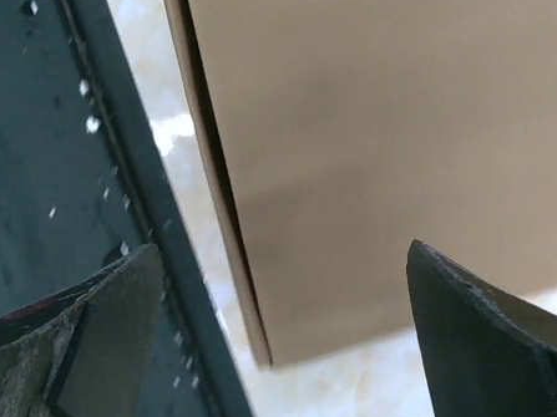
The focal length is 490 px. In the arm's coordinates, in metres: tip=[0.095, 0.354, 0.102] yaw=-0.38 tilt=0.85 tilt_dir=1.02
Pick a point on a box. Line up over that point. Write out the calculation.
Box: pixel (451, 66)
Going straight down, the gripper lands at: (251, 221)
Gap right in the picture ≈ 0.071 m
Gap up in the picture ≈ 0.066 m
Picture right, in the arm's axes = (cos(yaw), sin(yaw)) = (cos(-0.38), sin(-0.38)) = (0.929, -0.371)
Picture up, in the arm's axes = (-sin(yaw), cos(yaw)) = (0.371, 0.929)
Move = gap right × picture right + gap up × picture up = 0.071 × (0.929, -0.371) + 0.066 × (0.371, 0.929) = (0.090, 0.035) m
New position = tip + move = (0.095, 0.354) + (0.090, 0.035) = (0.185, 0.389) m
Length of the move = √(0.090² + 0.035²) = 0.097 m
Lined up already (within 0.02 m)? 0.097 ≥ 0.02, so no
